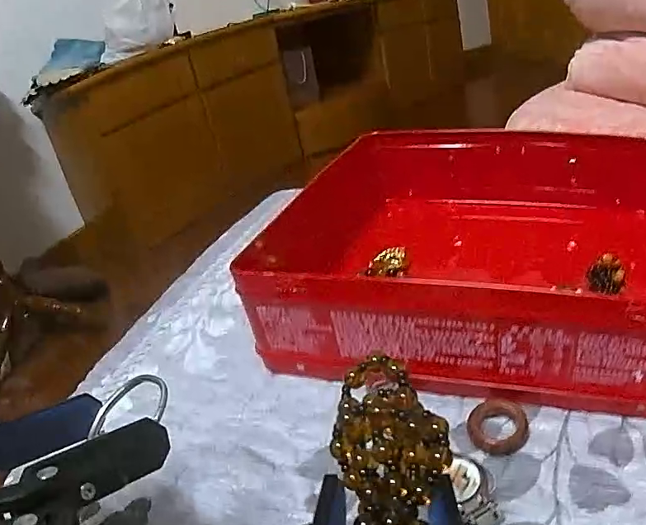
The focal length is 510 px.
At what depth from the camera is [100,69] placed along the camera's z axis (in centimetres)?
142.5

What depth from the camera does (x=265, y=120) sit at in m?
1.837

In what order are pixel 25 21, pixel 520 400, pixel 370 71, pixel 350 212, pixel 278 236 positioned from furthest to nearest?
pixel 370 71 → pixel 25 21 → pixel 350 212 → pixel 278 236 → pixel 520 400

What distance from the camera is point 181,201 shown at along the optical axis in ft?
5.495

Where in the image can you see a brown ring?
(499, 426)

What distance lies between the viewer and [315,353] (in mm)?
265

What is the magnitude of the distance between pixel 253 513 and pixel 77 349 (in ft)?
4.501

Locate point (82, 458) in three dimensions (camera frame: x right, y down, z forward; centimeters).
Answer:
(-7.4, 5.4, 13.1)

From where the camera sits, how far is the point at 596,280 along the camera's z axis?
27.8 centimetres

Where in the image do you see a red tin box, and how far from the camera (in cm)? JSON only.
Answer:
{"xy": [485, 346], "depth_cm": 21.6}

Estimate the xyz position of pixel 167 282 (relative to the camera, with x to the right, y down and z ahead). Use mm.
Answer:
(-486, 49, 1543)

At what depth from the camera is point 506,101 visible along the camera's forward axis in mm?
2506

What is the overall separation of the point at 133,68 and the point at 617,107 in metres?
1.320

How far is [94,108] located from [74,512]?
1.507m

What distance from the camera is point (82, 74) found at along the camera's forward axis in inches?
54.59

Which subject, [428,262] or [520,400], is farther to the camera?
[428,262]

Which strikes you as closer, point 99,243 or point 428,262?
point 428,262

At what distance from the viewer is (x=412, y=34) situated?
92.19 inches

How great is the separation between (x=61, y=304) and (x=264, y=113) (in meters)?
0.967

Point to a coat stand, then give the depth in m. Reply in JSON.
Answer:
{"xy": [6, 292], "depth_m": 1.363}
